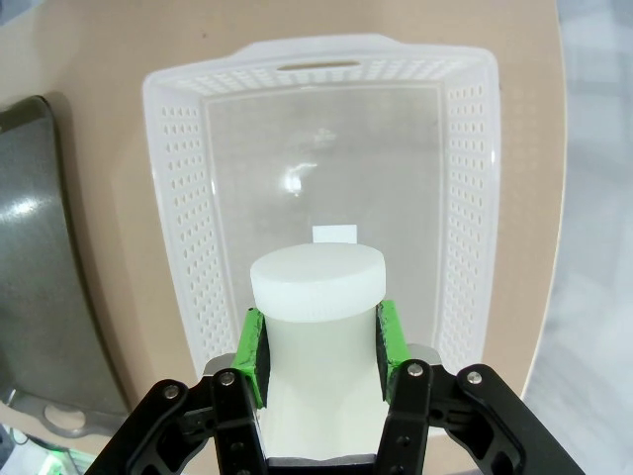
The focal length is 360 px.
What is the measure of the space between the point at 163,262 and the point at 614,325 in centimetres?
111.5

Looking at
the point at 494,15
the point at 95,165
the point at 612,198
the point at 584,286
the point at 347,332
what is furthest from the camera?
the point at 584,286

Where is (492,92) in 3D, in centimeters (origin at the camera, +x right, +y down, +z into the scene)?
(10.4, -9.2, 18.3)

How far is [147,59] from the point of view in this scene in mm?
246

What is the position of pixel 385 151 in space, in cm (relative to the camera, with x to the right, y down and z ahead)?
(5.2, -7.3, 26.8)

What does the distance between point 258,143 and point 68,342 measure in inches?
12.26

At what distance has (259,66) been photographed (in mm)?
189

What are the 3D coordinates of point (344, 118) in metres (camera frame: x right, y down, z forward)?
(0.020, -0.097, 0.261)

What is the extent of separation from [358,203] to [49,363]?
1.365 ft

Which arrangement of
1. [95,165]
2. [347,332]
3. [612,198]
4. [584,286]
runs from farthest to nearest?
[584,286] > [612,198] > [95,165] > [347,332]

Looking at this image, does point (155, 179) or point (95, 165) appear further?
point (95, 165)

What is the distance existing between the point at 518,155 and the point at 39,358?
1.893ft

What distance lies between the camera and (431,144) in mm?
265

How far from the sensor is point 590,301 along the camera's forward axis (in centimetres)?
84.6

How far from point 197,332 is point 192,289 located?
0.032m

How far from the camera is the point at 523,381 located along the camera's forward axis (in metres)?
0.338

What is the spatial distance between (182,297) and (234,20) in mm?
214

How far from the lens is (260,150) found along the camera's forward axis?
27.0 centimetres

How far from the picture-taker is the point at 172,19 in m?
0.235

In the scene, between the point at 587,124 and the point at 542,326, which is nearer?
the point at 542,326

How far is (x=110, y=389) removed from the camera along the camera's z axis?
0.350 meters

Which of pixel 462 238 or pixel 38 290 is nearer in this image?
pixel 462 238

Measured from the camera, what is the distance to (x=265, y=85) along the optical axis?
0.804 ft
